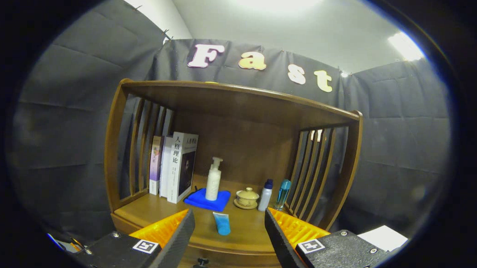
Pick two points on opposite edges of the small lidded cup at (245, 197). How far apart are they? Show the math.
Real span ≈ 7.7 cm
Edge pixels: (235, 195), (257, 201)
Span in pixels = sqrt((257 - 235)^2 + (201 - 195)^2) = 23 px
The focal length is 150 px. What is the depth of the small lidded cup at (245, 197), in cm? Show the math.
Depth = focal length * real span / span in pixels = 150 * 7.7 / 23 = 50.2 cm
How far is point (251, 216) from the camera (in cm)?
44.4
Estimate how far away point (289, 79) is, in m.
1.002
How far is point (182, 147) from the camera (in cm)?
43.6
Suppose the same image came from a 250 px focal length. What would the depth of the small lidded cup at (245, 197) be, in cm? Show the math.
Depth = focal length * real span / span in pixels = 250 * 7.7 / 23 = 83.7 cm
